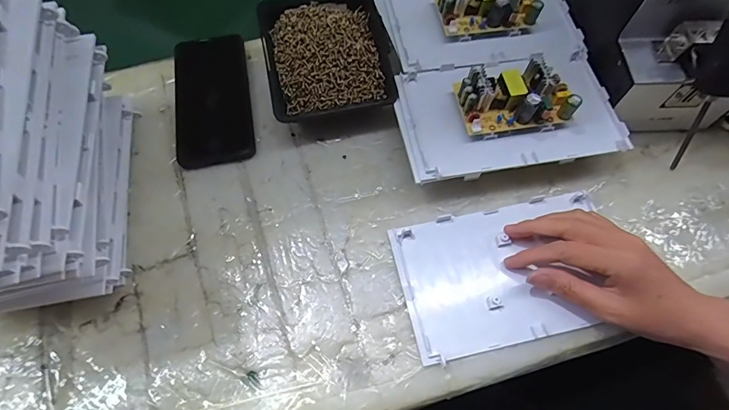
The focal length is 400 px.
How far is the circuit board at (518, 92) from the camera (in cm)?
36.6
